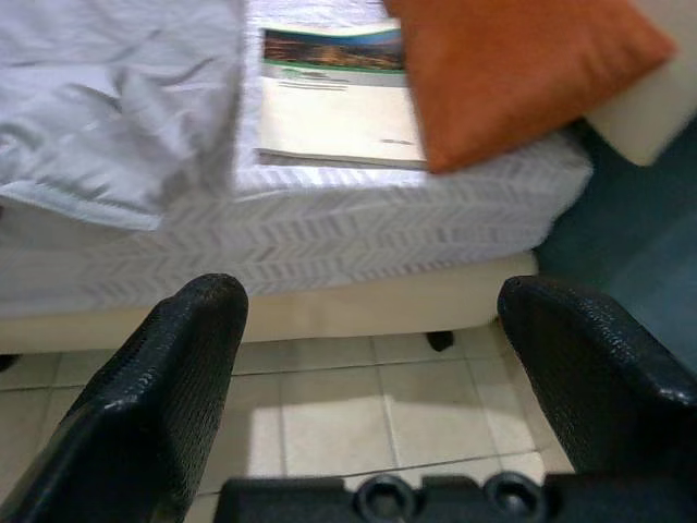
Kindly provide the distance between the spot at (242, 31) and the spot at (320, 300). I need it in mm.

The distance is about 405 mm.

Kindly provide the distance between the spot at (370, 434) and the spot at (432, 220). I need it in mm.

The distance is about 430 mm.

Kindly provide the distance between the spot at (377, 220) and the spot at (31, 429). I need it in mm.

The distance is about 641 mm.

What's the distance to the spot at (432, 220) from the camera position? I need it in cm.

Roughly 55.9 cm from the viewpoint.

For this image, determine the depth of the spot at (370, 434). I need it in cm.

Maybe 78.4 cm.

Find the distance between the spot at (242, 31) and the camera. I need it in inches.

Maybe 25.0 in.

